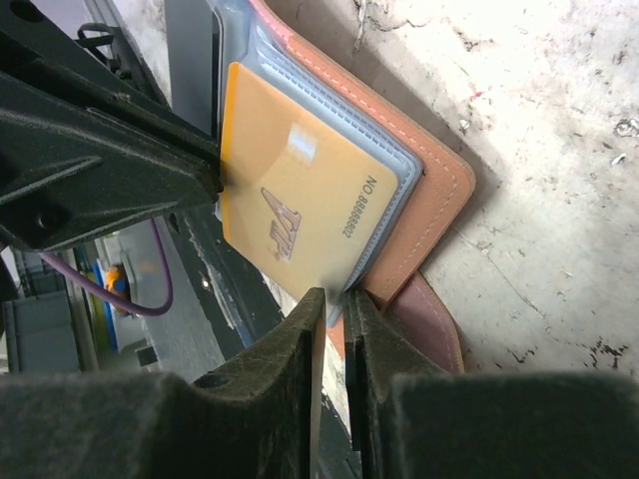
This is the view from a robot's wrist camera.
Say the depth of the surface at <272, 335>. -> 10.1 cm
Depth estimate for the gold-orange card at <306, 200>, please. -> 13.0 cm
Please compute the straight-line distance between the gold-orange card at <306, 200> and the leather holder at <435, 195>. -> 4.2 cm
